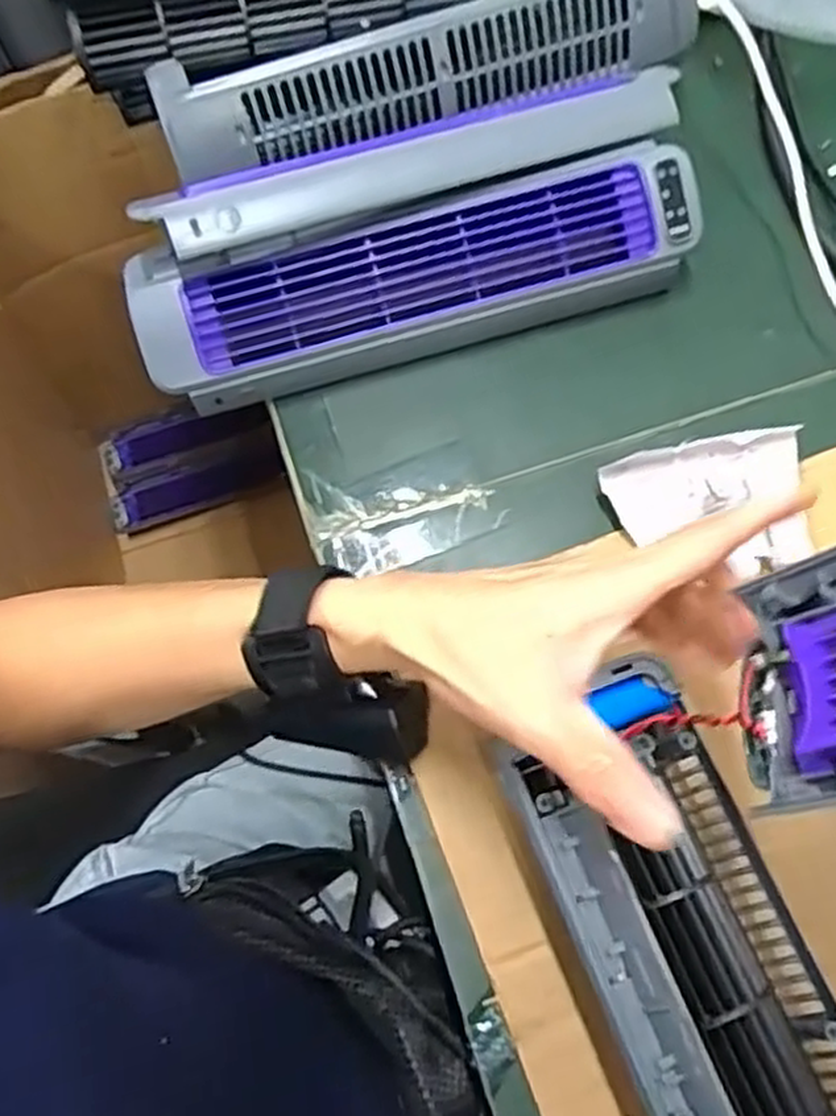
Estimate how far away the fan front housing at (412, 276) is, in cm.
46.2
